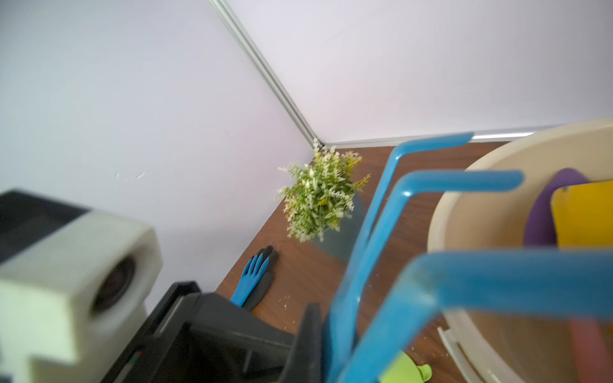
Operator: Give me the range from the camera to point x=465, y=319.
Robot: The depth of point x=465, y=319 is 5.7 inches.
Operator: If I'm looking through this camera, how far away is point x=210, y=146?
Robot: The distance from the camera to point x=210, y=146 comes out to 24.4 inches.
Operator: Let me check the distance from point x=567, y=27 to point x=523, y=210.
Robot: A straight line from point x=567, y=27 to point x=523, y=210 would be 10.8 inches long.
